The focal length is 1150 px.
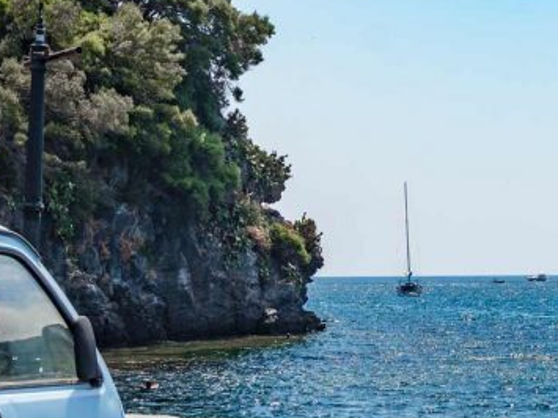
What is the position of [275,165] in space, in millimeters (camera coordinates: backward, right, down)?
(-76653, -58, -2802)

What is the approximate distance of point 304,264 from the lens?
242ft

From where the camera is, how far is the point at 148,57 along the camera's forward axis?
56098 millimetres

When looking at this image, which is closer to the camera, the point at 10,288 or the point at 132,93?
the point at 10,288

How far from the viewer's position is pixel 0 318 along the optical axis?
16.4ft

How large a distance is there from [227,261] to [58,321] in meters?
58.4

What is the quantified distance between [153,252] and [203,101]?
30.0 feet

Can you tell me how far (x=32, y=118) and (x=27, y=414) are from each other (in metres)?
8.43

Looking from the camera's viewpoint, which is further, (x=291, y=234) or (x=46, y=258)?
(x=291, y=234)

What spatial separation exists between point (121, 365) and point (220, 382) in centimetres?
610

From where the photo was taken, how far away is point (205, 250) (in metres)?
61.9

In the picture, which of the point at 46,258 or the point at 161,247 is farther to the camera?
the point at 161,247

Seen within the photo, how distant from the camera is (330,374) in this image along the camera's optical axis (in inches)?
2021

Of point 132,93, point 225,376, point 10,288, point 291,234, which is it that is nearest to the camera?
point 10,288

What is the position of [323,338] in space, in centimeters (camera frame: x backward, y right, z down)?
(-7316, 283, 821)

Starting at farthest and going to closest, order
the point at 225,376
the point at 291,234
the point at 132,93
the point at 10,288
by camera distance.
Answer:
the point at 291,234 → the point at 132,93 → the point at 225,376 → the point at 10,288

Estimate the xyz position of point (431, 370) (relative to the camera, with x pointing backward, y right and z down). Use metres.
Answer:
(-55.62, 7.41, 7.89)

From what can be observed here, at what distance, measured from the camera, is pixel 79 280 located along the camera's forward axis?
52.5 meters

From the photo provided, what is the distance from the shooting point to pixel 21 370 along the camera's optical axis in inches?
196

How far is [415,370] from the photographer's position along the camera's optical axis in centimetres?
5583

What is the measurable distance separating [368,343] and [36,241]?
200ft

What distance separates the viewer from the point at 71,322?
529 centimetres

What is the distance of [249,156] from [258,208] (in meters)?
3.52
